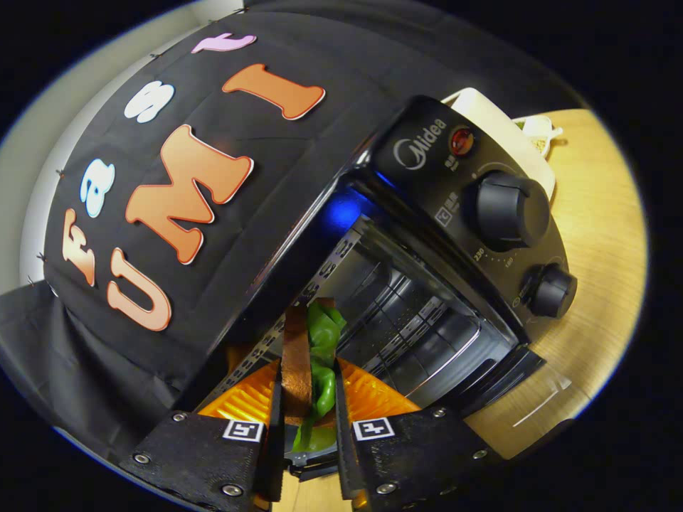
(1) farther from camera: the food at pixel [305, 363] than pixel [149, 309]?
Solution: no
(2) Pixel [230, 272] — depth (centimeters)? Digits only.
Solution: 52.7
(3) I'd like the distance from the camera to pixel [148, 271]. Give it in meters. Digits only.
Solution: 0.496
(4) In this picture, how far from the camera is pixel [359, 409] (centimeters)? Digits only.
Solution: 7.9
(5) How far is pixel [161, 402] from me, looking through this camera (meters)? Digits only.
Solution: 0.482
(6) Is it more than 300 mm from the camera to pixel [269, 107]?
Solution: yes
